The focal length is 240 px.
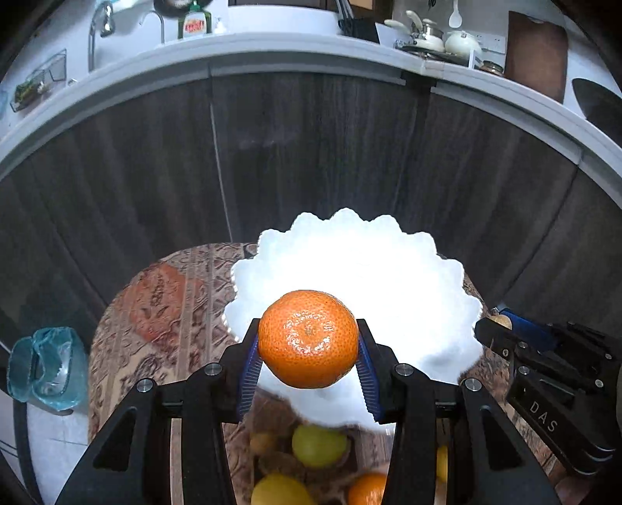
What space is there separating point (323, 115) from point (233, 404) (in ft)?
1.526

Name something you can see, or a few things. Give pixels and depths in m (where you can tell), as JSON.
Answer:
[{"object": "pale blue glass dish", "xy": [46, 368]}, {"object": "white countertop", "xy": [295, 44]}, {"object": "patterned tablecloth", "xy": [163, 310], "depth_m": 0.277}]

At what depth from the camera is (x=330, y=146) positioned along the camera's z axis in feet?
1.456

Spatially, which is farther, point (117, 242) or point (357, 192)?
point (357, 192)

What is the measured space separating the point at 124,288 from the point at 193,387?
343mm

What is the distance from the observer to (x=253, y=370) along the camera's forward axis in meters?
0.087

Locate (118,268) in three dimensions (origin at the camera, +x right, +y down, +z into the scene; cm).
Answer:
(-43.9, 1.0, 42.5)

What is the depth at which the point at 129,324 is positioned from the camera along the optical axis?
0.253 m

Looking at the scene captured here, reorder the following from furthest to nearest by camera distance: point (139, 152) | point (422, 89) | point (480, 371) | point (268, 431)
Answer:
point (422, 89)
point (139, 152)
point (480, 371)
point (268, 431)

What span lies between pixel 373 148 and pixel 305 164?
0.542ft

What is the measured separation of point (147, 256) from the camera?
44.6 cm

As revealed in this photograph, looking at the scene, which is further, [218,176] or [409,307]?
[218,176]

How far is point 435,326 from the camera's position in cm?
26.1

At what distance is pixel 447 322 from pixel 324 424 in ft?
0.639

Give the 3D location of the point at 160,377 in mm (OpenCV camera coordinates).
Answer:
(-168, 130, 212)

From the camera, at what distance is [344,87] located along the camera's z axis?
0.358m

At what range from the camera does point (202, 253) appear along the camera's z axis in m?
0.361

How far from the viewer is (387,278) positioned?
0.322m
